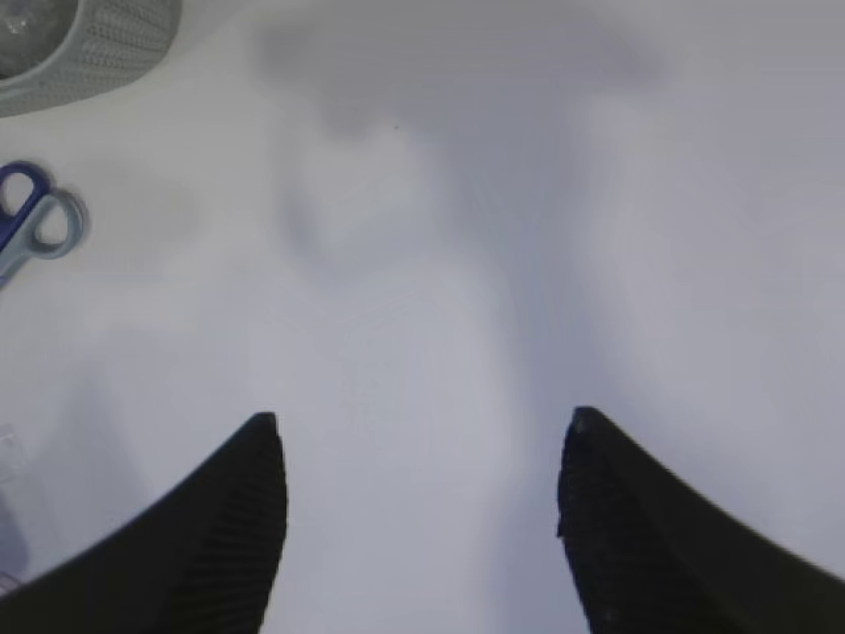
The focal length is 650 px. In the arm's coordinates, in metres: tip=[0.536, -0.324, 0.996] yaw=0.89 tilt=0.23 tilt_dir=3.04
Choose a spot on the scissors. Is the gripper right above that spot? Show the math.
Scissors: at (21, 243)
Spot straight below the gripper: (464, 250)
Offset right in the image ~ -0.223 m
Offset up in the image ~ 0.000 m
Image right, in the arm's axes = (cos(yaw), sin(yaw)) = (cos(0.89), sin(0.89)) = (0.629, 0.777)
Image up, in the arm's axes = (-sin(yaw), cos(yaw)) = (-0.777, 0.629)
Move = offset right * image right + offset up * image up = -0.223 * (0.629, 0.777) + 0.000 * (-0.777, 0.629) = (-0.140, -0.173) m
New position = tip + move = (0.536, -0.324) + (-0.140, -0.173) = (0.396, -0.497) m
Length of the move = sqrt((-0.140)**2 + (-0.173)**2) = 0.223 m
Lined up (within 0.02 m)? 0.223 >= 0.02, so no
